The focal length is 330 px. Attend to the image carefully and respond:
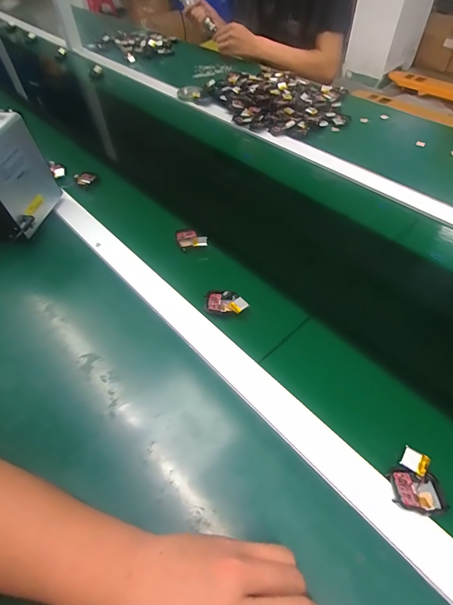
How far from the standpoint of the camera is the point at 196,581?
222 mm

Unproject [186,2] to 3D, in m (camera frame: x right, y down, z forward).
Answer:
(-0.126, -0.930, 1.036)

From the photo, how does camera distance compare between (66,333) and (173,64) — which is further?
(173,64)

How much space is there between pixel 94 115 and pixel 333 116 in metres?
0.893

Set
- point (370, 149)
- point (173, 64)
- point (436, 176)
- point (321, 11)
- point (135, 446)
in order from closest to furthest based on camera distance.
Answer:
point (135, 446) < point (436, 176) < point (370, 149) < point (321, 11) < point (173, 64)

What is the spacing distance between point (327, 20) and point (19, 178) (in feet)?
2.964

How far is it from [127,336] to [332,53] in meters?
1.001

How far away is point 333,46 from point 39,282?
1.007 m

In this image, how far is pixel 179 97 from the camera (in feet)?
2.817

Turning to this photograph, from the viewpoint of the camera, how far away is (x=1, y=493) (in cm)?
26.3

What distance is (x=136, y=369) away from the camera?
0.502 meters

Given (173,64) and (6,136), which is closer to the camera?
(6,136)

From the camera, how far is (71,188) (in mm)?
623

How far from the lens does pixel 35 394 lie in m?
0.377

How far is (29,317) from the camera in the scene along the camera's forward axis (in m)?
0.450

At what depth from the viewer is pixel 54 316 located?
0.442 m

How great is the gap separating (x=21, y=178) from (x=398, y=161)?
0.686m

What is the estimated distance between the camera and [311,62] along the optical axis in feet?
3.188

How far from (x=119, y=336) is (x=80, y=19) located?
57.33 inches

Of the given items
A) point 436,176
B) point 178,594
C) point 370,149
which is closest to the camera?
point 178,594

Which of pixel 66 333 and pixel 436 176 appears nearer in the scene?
pixel 66 333

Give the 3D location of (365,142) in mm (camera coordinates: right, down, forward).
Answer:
(299, -344, 720)

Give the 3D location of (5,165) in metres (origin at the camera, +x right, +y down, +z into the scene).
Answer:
(-0.306, -0.189, 0.462)
